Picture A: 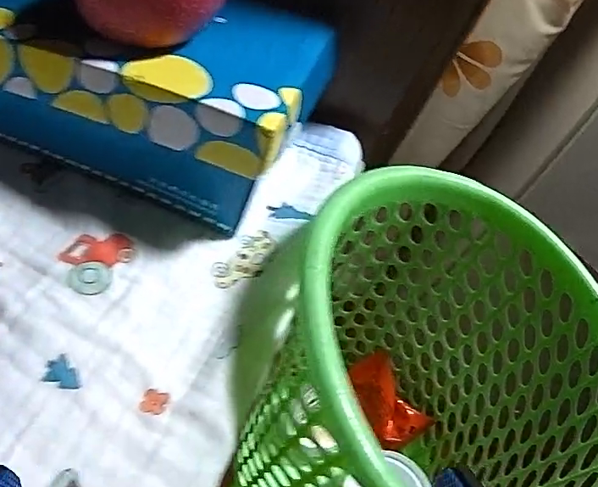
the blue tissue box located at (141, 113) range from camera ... 24.2 cm
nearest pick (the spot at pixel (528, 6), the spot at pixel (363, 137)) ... the spot at pixel (363, 137)
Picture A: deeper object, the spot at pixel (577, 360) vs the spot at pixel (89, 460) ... the spot at pixel (577, 360)
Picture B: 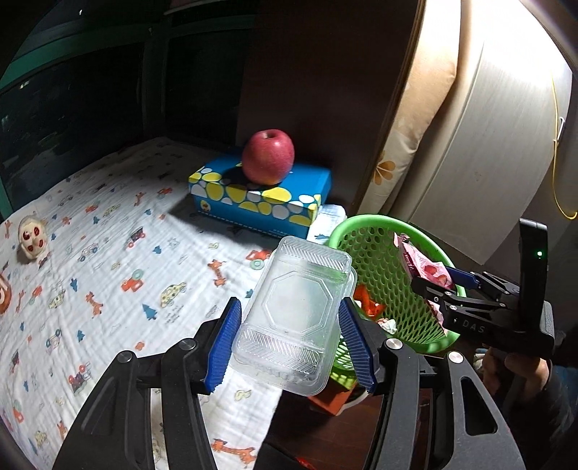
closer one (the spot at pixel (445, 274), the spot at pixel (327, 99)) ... the spot at pixel (445, 274)
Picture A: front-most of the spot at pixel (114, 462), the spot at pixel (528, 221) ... the spot at pixel (114, 462)
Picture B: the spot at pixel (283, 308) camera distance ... 12.6 cm
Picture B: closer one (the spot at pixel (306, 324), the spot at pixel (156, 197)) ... the spot at pixel (306, 324)
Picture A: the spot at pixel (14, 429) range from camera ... 18.7 cm
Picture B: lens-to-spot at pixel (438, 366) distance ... 6.1 cm
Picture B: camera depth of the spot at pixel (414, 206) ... 62.3 cm
